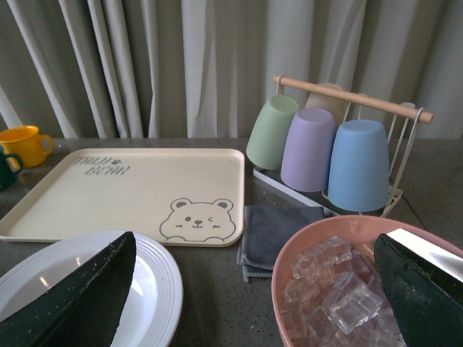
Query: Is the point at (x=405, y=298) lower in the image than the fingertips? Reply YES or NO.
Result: YES
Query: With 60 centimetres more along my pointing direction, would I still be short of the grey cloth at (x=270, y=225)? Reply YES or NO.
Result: NO
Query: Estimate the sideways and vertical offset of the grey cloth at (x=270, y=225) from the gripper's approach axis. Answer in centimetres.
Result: 4.8 centimetres to the right, then 20.4 centimetres down
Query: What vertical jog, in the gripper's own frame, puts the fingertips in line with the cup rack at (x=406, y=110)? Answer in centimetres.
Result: 4.0 centimetres down
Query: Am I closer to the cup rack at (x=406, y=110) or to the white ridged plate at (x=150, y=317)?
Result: the white ridged plate
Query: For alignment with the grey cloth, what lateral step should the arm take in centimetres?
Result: 4.8 centimetres to the right
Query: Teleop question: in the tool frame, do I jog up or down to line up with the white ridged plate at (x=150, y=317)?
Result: down
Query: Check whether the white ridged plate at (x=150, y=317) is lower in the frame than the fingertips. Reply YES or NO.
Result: YES
